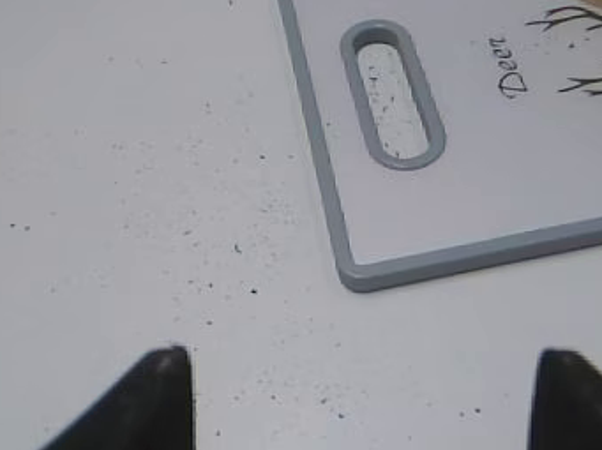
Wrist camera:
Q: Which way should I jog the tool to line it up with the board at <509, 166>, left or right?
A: The board at <509, 166> lies to the gripper's right.
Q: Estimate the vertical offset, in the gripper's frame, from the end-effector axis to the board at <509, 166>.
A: It's 64 mm down.
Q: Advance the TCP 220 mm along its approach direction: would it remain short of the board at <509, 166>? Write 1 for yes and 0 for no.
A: 1
